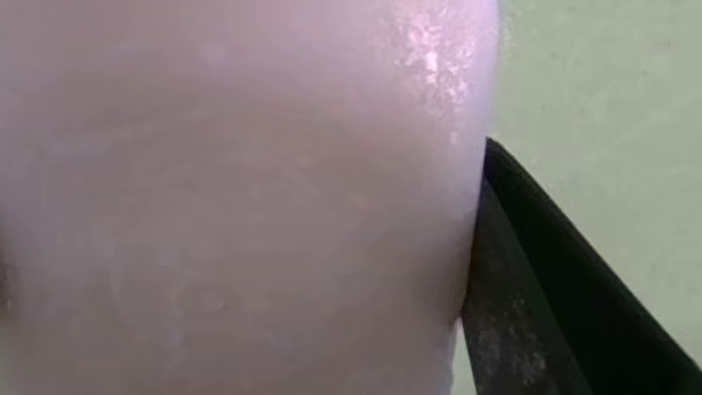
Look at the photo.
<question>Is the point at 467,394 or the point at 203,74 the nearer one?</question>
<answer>the point at 203,74</answer>
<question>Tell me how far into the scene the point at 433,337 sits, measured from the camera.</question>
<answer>11.9 centimetres</answer>
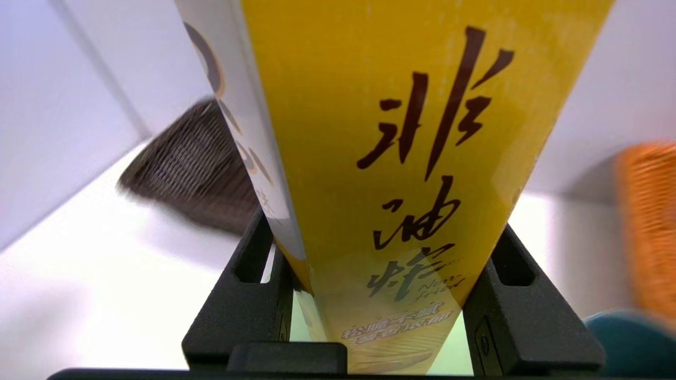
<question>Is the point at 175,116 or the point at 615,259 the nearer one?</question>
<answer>the point at 615,259</answer>
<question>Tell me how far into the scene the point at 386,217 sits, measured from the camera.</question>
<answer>6.8 centimetres</answer>
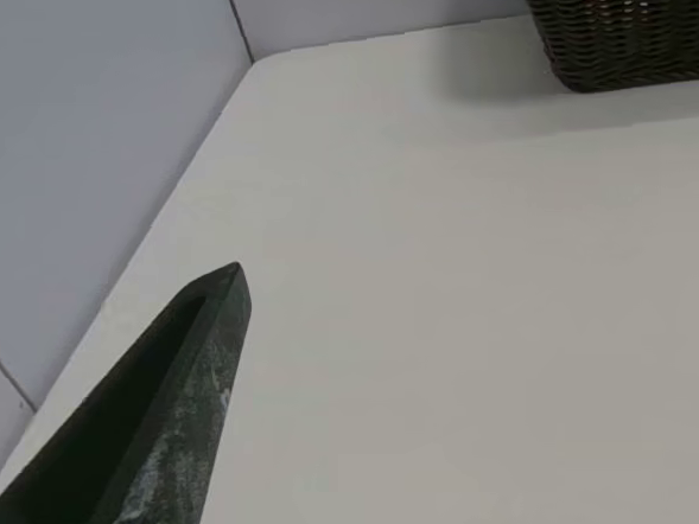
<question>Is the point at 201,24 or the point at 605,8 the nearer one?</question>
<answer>the point at 605,8</answer>
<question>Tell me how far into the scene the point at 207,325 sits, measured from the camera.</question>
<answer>10.8 centimetres</answer>
